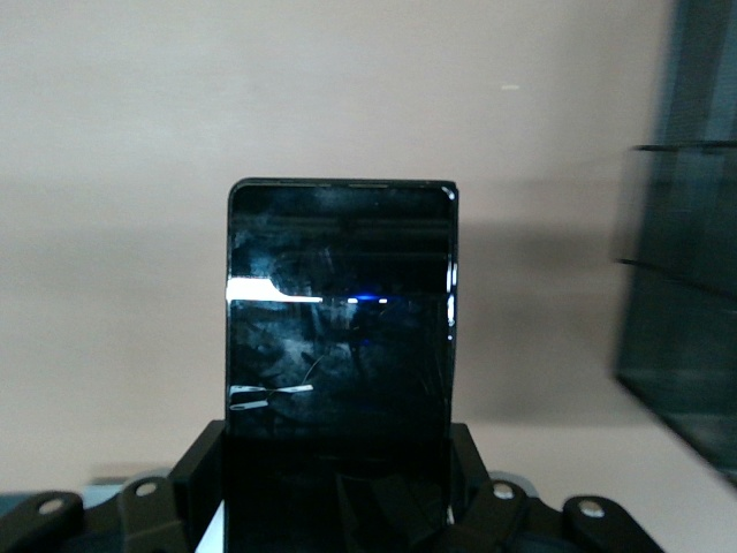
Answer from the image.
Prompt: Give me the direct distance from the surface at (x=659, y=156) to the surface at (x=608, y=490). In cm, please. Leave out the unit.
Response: 30.5

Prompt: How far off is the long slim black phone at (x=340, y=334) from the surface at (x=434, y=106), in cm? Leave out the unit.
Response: 24.6

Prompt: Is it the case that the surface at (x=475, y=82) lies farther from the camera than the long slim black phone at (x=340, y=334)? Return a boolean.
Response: True

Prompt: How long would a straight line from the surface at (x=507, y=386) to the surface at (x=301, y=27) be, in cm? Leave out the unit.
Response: 33.2

